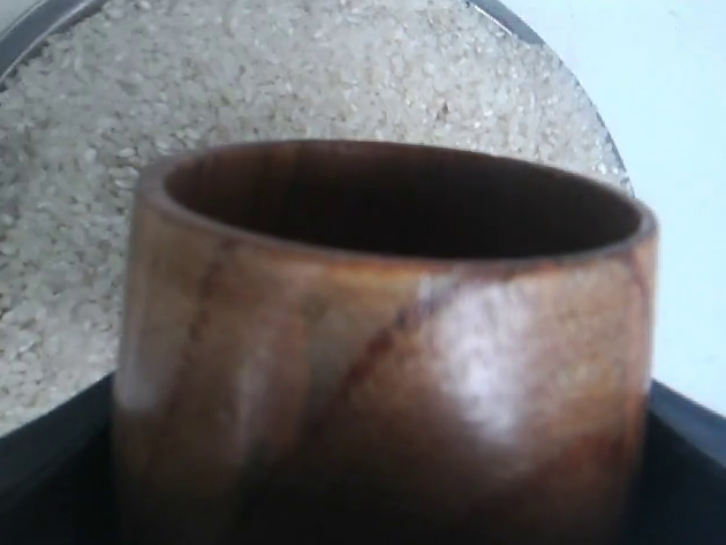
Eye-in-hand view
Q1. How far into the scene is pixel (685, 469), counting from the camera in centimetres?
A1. 7.7 centimeters

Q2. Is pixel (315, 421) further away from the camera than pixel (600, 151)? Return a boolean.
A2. false

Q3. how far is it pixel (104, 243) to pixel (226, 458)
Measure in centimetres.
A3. 10.9 centimeters

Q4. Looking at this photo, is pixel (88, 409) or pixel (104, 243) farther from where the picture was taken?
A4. pixel (104, 243)

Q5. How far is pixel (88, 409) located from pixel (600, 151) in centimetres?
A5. 17.9 centimeters

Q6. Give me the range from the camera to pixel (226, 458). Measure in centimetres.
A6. 6.5 centimeters

